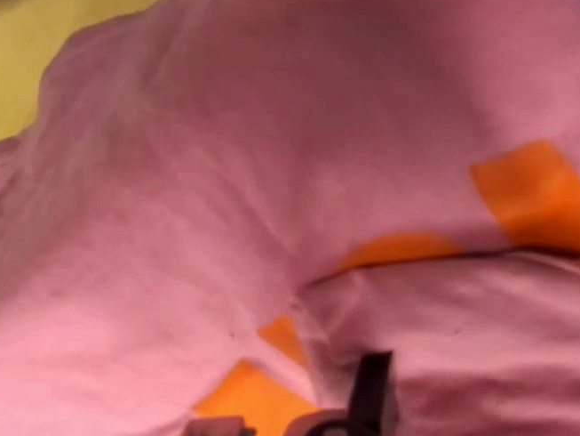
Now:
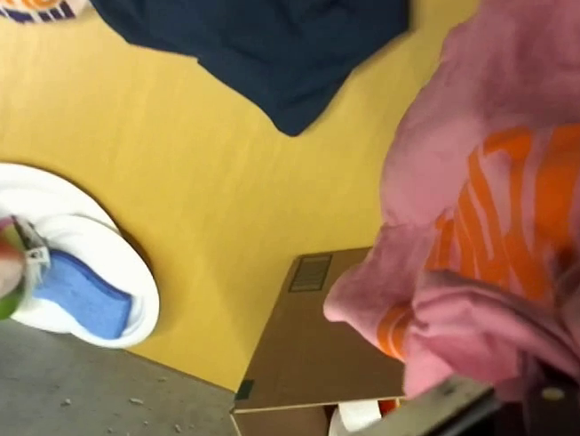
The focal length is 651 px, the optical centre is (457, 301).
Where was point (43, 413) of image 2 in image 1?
out of view
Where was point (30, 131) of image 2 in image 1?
out of view
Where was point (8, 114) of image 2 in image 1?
out of view
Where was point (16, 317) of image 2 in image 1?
out of view
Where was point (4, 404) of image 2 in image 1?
out of view
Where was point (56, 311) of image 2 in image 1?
out of view
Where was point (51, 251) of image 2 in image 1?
out of view
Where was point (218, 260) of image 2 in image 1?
out of view
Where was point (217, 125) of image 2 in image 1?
out of view
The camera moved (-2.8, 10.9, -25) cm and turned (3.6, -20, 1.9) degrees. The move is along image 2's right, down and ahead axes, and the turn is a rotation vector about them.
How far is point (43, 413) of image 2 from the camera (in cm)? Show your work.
In image 1: out of view, so can't triangulate
Estimated depth ≈ 75.0 cm
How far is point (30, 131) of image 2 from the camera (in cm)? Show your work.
In image 1: out of view, so can't triangulate
Estimated depth ≈ 69.9 cm
